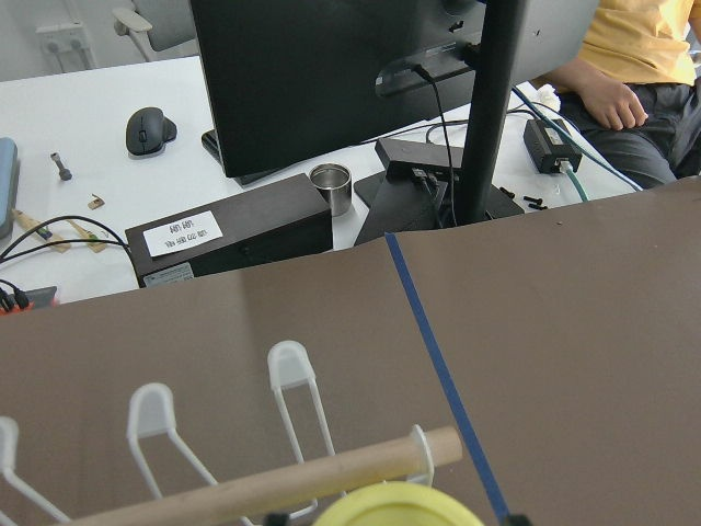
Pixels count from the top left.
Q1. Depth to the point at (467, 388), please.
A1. 406 millimeters

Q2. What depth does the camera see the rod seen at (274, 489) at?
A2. 189 millimeters

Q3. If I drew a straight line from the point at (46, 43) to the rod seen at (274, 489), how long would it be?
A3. 2370 millimeters

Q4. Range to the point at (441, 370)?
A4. 416 millimeters

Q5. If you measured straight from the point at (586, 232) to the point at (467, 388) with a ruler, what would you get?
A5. 230 millimeters

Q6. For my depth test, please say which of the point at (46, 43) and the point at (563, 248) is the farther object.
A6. the point at (46, 43)

